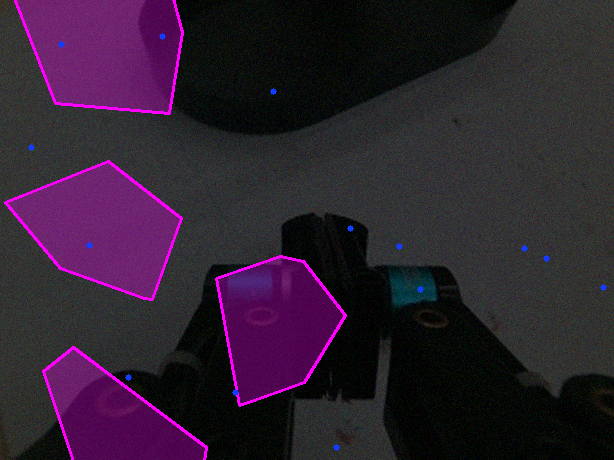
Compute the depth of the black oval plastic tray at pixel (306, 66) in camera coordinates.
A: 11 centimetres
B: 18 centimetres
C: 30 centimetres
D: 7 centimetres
C: 30 centimetres
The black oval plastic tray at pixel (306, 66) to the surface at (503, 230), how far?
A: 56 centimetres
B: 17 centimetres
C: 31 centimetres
B: 17 centimetres
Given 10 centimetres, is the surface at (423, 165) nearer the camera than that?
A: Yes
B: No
B: No
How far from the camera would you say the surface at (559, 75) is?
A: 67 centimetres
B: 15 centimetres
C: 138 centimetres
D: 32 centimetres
D: 32 centimetres
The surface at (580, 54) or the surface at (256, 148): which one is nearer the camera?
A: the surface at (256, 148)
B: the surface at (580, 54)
A: the surface at (256, 148)
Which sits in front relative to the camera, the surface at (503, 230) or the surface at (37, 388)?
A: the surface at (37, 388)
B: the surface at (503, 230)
A: the surface at (37, 388)
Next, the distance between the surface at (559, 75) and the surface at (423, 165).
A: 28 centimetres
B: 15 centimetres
B: 15 centimetres
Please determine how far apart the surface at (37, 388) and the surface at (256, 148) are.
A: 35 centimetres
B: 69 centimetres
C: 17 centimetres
C: 17 centimetres
